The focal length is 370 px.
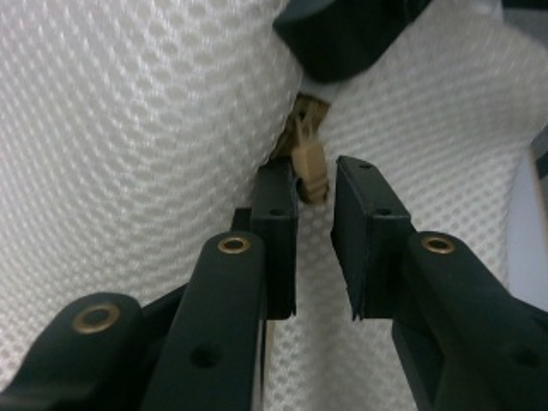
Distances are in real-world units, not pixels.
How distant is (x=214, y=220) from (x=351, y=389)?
0.076 meters

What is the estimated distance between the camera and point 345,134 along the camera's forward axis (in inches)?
5.21

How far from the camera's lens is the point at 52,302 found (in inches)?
5.47

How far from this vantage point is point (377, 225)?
73mm

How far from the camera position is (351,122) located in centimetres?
13.2

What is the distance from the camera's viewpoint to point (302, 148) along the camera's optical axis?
113mm

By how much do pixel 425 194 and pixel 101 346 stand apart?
0.120m

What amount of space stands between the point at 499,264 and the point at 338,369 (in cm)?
6.7

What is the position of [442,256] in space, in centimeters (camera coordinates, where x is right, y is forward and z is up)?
(2.9, 6.2, -0.9)

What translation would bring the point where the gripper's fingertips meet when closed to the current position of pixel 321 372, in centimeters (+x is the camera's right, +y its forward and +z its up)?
(0.7, 2.2, -6.3)

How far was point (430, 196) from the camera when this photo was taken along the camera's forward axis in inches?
5.35

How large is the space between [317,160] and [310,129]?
1.3 cm

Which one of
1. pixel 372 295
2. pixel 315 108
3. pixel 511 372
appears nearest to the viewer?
pixel 511 372

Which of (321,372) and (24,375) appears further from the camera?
(321,372)

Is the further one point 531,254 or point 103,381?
point 531,254

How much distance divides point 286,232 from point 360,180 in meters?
0.025

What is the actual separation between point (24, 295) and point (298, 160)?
114mm

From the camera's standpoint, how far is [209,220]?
11.8 cm

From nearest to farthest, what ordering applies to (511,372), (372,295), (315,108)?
(511,372) → (372,295) → (315,108)

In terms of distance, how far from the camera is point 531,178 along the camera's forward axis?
0.505 ft

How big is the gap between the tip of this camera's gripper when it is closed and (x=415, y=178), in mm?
54

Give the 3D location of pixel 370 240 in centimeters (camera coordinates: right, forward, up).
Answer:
(1.9, 7.3, -0.7)

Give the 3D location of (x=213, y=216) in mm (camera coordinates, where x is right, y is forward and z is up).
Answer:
(-19, 118, -4)

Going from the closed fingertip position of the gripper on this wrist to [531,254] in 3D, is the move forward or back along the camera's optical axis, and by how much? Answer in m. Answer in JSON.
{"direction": "forward", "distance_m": 0.033}

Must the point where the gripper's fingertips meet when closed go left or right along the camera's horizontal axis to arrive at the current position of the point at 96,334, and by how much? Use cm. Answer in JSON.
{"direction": "left", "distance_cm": 3.3}

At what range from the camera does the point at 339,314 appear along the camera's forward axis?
13.0 centimetres

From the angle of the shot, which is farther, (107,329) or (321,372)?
(321,372)
